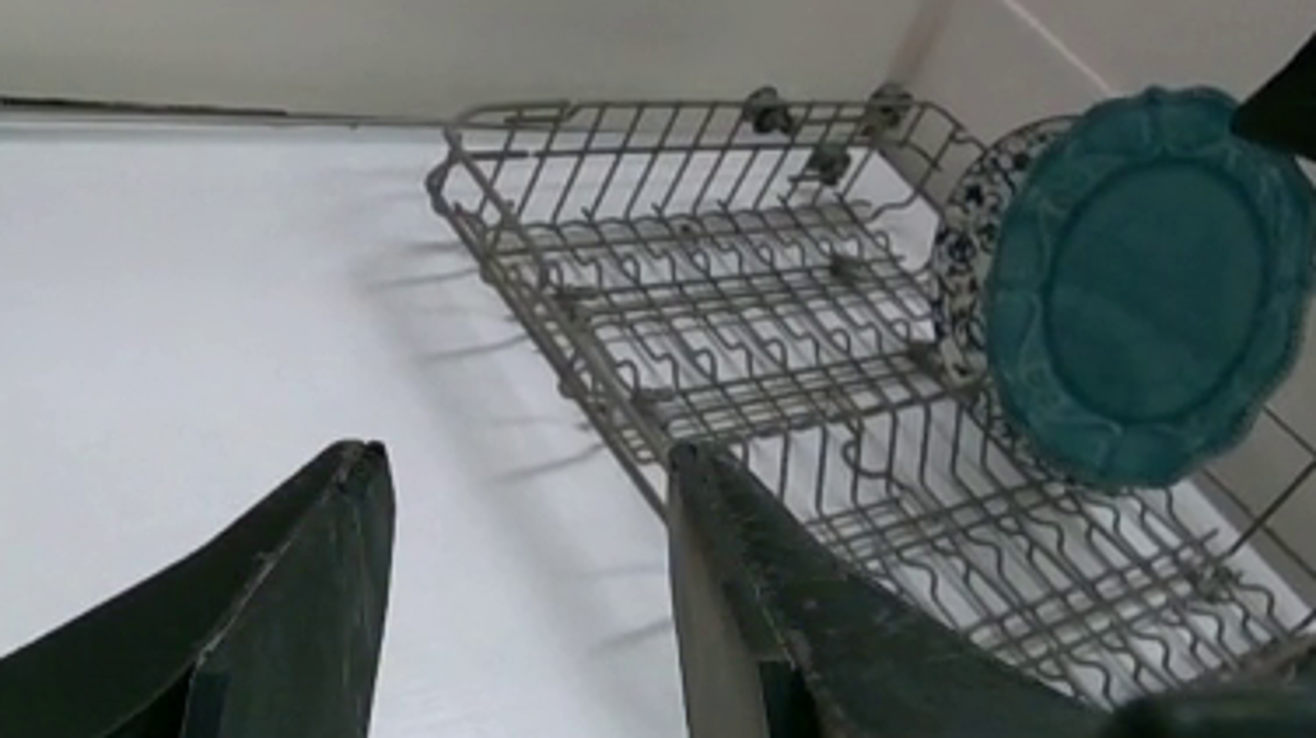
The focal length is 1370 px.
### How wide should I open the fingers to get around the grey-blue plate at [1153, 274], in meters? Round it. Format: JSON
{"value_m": 0.16}

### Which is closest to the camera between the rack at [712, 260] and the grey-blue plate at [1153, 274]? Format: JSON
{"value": "grey-blue plate"}

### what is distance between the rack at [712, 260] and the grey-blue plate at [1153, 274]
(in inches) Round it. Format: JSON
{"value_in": 11}

